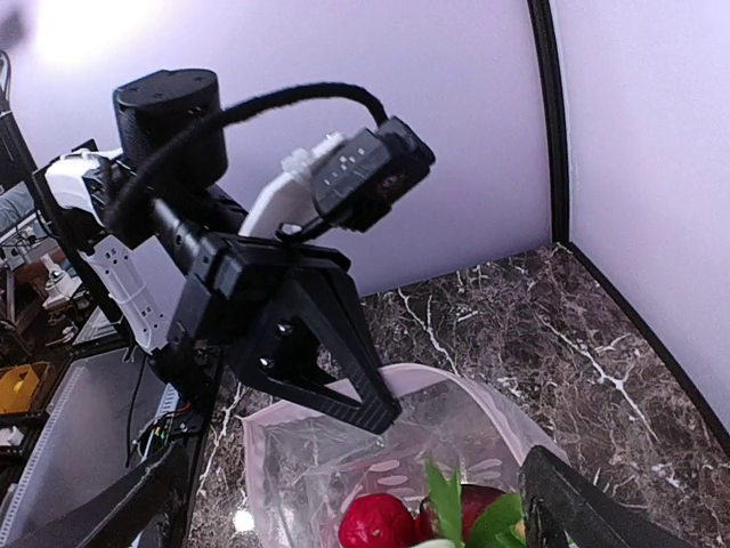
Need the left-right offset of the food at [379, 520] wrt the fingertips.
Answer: Right by 2 cm.
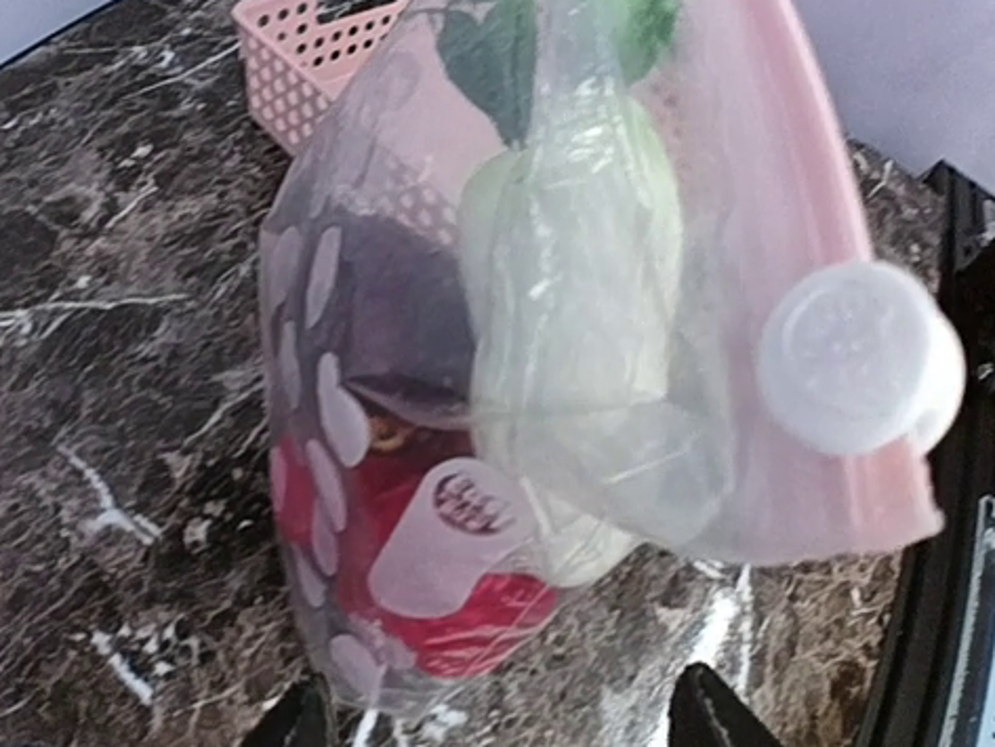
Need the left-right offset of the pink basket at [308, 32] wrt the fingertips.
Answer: Left by 13 cm.
